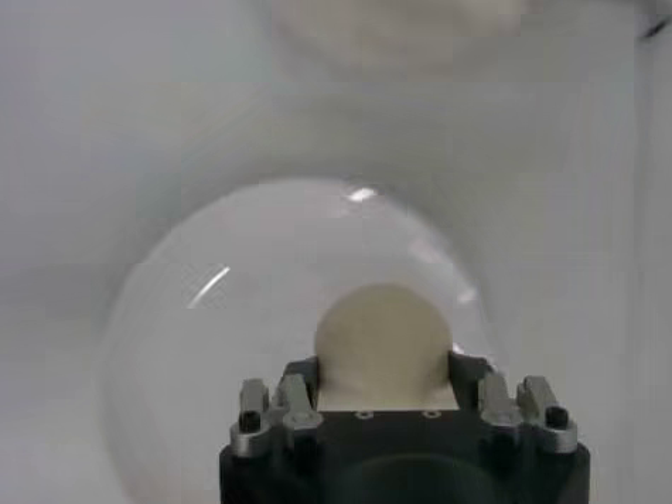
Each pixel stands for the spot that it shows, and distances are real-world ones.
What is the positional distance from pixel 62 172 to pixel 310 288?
0.206m

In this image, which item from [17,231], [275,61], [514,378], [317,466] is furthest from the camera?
[514,378]

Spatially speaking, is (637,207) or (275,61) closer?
(275,61)

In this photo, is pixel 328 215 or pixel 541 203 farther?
pixel 541 203

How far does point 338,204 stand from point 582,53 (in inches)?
12.33

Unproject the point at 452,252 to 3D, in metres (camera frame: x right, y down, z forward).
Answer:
(0.105, 0.001, 0.417)

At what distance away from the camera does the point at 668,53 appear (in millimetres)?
488

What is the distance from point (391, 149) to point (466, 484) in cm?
33.6

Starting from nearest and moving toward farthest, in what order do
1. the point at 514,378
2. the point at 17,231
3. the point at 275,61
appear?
the point at 17,231 → the point at 275,61 → the point at 514,378

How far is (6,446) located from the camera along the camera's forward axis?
1.154ft

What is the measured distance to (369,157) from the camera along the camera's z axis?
41.6cm

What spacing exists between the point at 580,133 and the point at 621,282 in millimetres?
162

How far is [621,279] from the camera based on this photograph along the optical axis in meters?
0.475

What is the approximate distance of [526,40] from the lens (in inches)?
17.81

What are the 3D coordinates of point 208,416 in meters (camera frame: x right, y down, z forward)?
(-0.100, 0.131, 0.377)

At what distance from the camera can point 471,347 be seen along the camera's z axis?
0.415 meters

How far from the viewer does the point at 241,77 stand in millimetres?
393

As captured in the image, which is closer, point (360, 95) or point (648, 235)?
point (360, 95)

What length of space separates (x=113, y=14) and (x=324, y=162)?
0.195 meters

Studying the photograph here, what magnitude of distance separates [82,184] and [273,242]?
149 mm

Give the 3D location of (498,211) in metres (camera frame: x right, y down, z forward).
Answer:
(0.157, -0.039, 0.444)

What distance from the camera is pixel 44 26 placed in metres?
0.363

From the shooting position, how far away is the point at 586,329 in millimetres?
466
